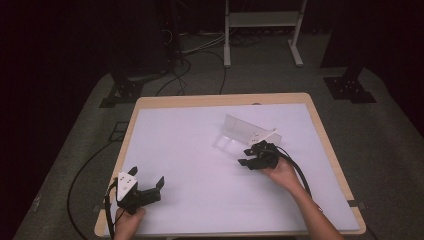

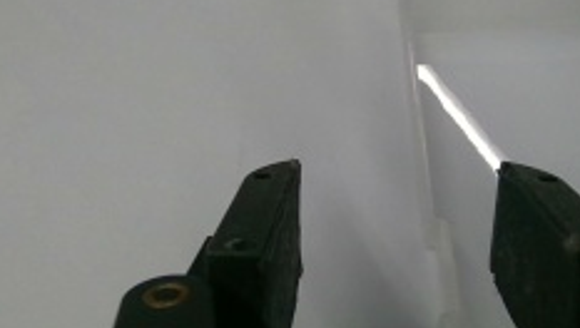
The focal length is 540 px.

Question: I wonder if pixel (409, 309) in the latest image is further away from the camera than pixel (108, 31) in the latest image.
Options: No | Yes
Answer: No

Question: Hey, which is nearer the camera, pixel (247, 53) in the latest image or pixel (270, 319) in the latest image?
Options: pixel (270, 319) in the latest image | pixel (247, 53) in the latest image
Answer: pixel (270, 319) in the latest image

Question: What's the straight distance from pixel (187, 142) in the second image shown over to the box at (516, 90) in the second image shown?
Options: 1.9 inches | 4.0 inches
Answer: 4.0 inches

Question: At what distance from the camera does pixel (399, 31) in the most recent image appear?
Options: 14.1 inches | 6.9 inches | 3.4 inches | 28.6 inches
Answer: 6.9 inches

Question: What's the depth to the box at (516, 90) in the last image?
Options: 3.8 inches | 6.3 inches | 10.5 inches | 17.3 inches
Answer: 6.3 inches

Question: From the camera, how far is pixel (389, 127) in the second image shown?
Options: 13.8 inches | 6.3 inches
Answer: 6.3 inches

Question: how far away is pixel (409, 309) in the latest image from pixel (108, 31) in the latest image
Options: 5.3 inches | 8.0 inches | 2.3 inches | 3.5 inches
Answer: 5.3 inches

